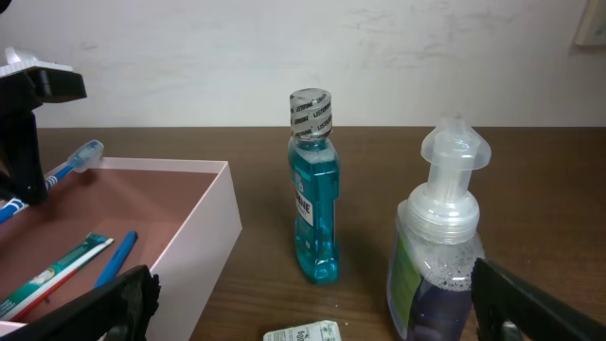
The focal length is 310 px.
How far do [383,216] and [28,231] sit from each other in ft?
1.253

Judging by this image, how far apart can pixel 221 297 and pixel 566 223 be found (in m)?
0.387

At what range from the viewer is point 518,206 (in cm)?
37.5

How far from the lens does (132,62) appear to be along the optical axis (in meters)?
0.616

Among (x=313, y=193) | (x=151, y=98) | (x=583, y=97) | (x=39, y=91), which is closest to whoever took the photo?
(x=313, y=193)

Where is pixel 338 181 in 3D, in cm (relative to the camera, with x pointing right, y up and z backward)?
(3.0, -0.9, -23.9)

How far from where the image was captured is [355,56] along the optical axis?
551mm

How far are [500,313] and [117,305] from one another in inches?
3.89

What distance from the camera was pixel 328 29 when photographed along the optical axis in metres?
0.534

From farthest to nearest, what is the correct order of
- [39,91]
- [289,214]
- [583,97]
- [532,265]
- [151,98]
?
[151,98] > [583,97] > [289,214] > [532,265] > [39,91]

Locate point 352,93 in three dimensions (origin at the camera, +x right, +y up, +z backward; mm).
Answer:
(100, 145, -587)

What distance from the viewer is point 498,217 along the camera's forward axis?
36.0cm

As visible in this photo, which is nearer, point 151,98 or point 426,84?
point 426,84

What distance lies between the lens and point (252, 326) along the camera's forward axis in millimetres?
260

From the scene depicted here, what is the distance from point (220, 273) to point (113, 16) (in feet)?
1.788

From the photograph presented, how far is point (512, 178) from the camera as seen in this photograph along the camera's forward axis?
430 mm

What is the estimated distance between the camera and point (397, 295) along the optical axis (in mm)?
219

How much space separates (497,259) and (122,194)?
0.420 metres

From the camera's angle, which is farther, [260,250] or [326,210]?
[260,250]

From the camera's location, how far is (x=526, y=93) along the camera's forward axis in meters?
0.543

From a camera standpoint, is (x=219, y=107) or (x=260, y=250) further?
(x=219, y=107)

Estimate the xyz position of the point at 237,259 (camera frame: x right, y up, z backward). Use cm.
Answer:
(-6.7, -9.6, -32.8)

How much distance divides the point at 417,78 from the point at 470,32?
0.106 m
